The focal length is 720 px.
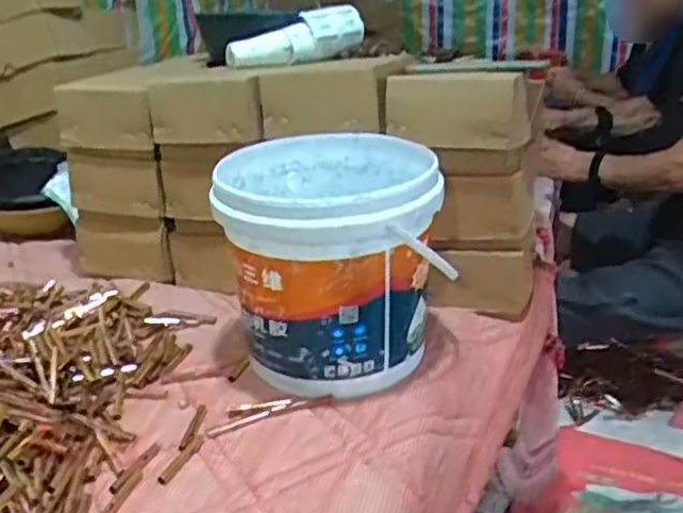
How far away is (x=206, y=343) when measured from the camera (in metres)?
0.751

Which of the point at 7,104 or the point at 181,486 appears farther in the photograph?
the point at 7,104

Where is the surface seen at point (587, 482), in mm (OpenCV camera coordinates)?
(428, 393, 1256)

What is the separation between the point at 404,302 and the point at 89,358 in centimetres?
30.7

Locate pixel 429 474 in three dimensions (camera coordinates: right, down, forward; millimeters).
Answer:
(71, 176, 585)

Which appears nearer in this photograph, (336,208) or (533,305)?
(336,208)

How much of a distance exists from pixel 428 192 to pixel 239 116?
0.812 feet

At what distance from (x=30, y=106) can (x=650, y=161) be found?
1.041 metres

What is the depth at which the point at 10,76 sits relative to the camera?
1.110 m

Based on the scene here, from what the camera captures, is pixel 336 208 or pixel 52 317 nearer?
pixel 336 208

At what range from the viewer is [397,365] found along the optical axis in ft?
2.176

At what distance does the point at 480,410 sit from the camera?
0.715m

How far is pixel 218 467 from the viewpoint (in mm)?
577

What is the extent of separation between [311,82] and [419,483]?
0.403 m

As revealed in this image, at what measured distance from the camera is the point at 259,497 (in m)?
0.545

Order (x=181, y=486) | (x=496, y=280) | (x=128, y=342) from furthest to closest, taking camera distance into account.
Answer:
(x=496, y=280)
(x=128, y=342)
(x=181, y=486)

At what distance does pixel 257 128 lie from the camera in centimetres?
77.2

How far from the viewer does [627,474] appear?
50.17 inches

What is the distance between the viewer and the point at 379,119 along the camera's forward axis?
733mm

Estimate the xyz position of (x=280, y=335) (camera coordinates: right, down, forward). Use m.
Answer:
(-0.054, 0.070, 0.639)

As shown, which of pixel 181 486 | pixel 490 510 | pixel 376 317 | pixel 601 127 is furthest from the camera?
pixel 601 127

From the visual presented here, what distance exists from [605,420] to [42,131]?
1.166 metres

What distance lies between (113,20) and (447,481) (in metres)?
1.190
